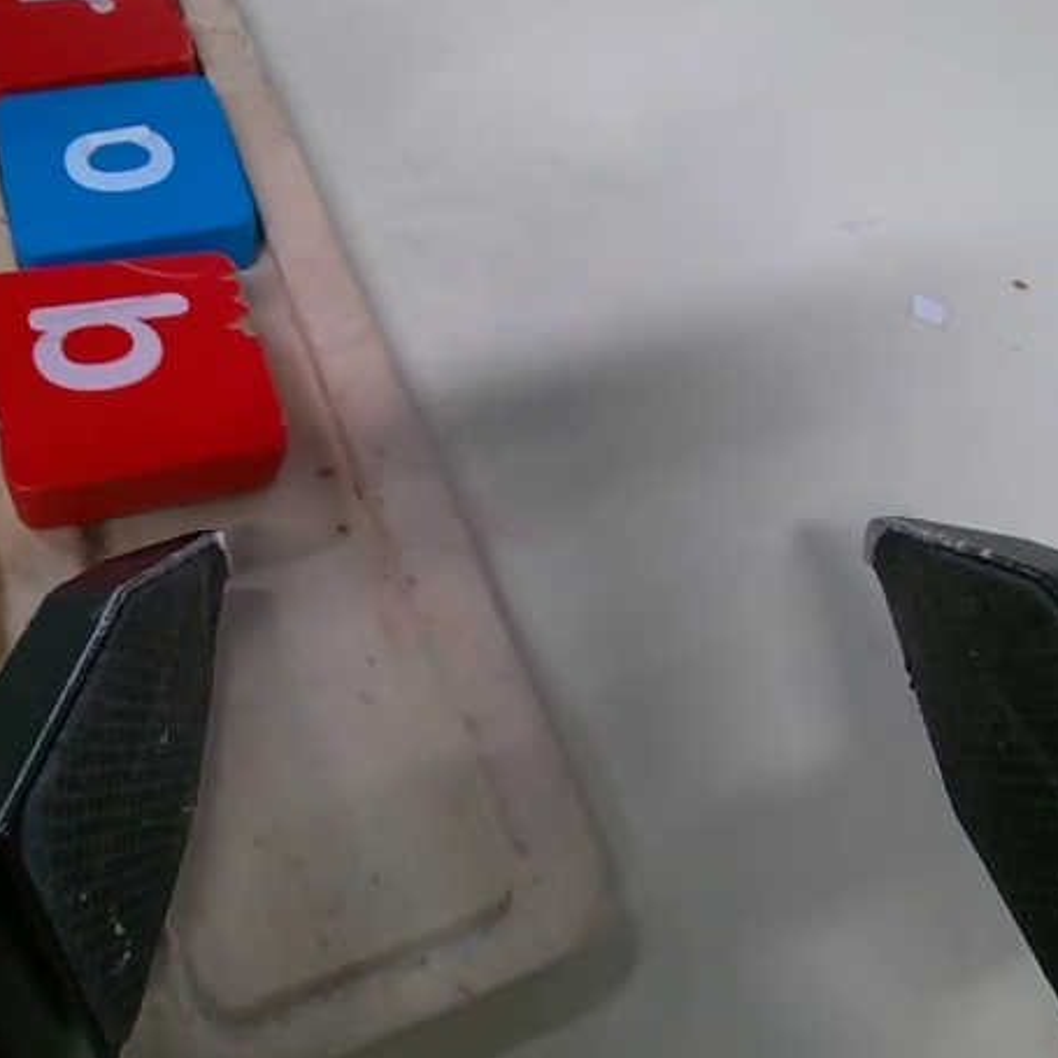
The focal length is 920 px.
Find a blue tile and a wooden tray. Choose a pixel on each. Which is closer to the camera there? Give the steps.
Blue tile: pixel (117, 170), depth ≈ 12.8 cm
Wooden tray: pixel (396, 854), depth ≈ 9.3 cm
Compare the depths: 9.3 < 12.8
Closer: wooden tray
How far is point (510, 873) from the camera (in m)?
0.09
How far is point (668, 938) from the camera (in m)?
0.09
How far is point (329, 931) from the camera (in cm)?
8.9
